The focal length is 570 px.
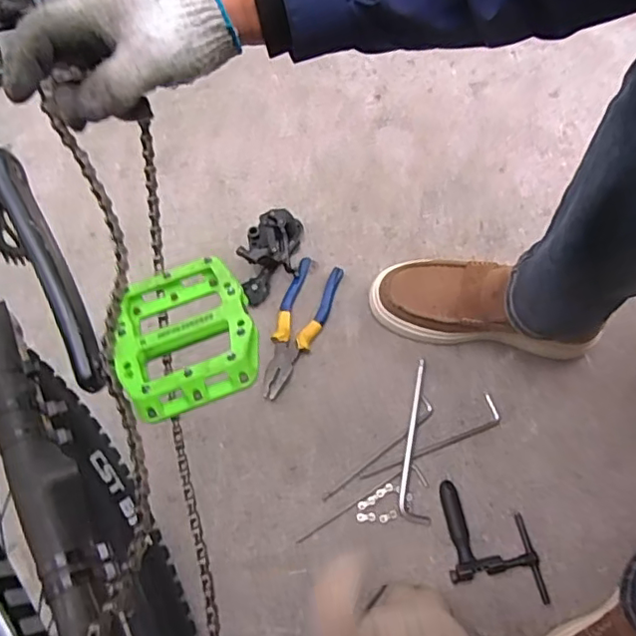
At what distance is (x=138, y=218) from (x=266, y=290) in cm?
23.0

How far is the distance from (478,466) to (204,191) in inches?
20.86

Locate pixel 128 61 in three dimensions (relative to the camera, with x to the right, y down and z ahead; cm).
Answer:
(-12.9, -17.5, 38.9)

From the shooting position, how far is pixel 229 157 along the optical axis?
0.85 m

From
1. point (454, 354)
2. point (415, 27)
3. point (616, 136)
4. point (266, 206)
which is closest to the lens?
point (616, 136)

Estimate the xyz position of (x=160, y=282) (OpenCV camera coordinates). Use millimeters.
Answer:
(-120, -27, 435)

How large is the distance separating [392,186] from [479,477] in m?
0.42

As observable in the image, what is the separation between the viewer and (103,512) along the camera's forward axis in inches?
21.15

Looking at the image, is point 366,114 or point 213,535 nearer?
point 213,535

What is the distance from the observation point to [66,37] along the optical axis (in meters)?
0.39

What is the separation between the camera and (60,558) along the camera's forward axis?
0.30 meters

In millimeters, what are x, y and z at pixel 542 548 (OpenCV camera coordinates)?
(249, 256, 633)

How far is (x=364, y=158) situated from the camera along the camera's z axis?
2.777 ft

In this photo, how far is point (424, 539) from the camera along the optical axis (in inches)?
25.52

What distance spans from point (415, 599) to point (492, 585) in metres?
0.11

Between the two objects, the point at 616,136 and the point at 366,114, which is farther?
the point at 366,114

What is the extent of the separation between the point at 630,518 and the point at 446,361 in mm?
269

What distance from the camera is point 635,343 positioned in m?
0.71

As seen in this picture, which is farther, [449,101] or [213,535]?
[449,101]

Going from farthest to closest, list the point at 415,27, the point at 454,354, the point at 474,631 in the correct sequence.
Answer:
the point at 454,354
the point at 474,631
the point at 415,27

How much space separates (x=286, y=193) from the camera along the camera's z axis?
0.82m

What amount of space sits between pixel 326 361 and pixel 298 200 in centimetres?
24.5

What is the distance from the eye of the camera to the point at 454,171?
2.719 feet
